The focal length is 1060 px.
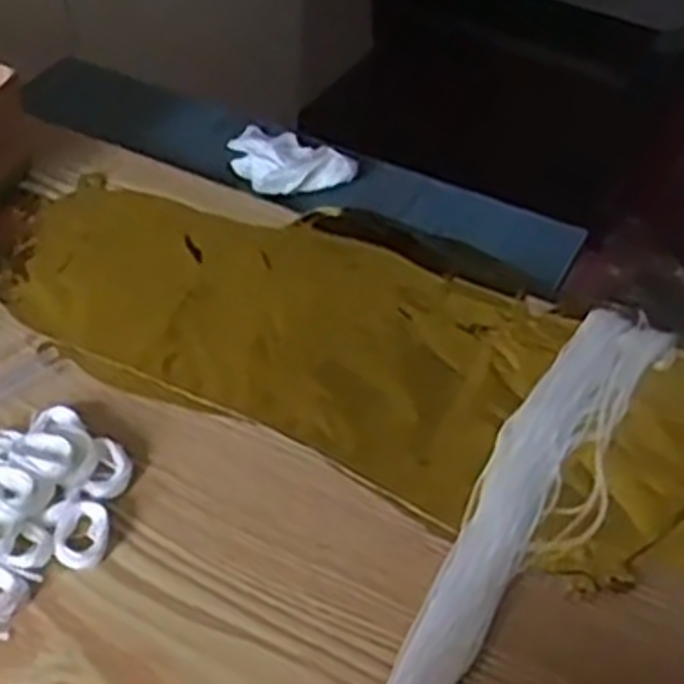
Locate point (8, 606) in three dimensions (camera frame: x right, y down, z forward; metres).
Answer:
(-0.136, 0.108, 0.431)

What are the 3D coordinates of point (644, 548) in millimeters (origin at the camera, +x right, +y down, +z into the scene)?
(129, 88, 482)

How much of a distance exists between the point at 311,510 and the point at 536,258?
10.70 inches

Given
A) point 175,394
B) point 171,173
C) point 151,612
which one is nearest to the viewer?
point 151,612

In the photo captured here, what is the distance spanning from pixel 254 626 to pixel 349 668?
0.04m

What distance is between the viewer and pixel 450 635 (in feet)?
1.40

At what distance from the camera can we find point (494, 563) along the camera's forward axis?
454 mm

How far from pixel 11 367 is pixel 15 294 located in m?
0.05

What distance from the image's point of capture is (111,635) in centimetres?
42.9

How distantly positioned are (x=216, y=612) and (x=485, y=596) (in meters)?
0.11

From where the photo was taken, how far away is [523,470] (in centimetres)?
49.1

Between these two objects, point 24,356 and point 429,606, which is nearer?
point 429,606

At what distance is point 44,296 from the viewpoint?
0.56 metres

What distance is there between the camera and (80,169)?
0.65m

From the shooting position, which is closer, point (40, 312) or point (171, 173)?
point (40, 312)

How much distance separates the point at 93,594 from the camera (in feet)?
1.45

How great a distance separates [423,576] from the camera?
463 millimetres

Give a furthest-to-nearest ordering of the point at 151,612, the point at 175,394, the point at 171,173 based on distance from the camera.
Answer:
the point at 171,173 → the point at 175,394 → the point at 151,612

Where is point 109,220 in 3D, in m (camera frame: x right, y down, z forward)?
(-0.141, -0.074, 0.632)

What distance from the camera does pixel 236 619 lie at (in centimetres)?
44.2

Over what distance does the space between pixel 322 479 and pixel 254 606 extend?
0.07m

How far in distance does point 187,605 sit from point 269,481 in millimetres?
72
